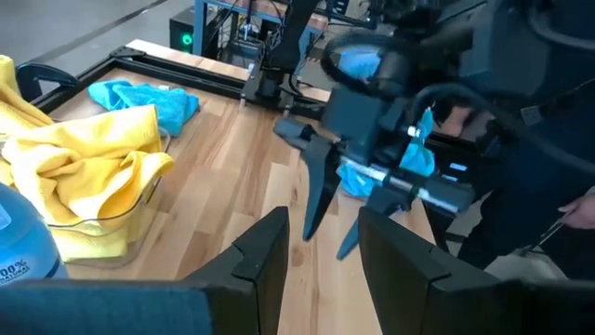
1. How far do the arm's fingertips sit from the yellow towel located at (85, 162)? I need it in inches.
Roughly 13.3 in.
2. how far up or down should you move the gripper, in its own frame, to line up on the white-and-blue bottle located at (30, 256)? I need it in inches.
2.6 in down.
3. The white-and-blue bottle located at (30, 256) sits on which side of the fingers, left or right?
Left.
4. What forward distance along the tool axis separates the fingertips from the white-and-blue bottle located at (30, 256)? I need it in inches.
Roughly 2.7 in.
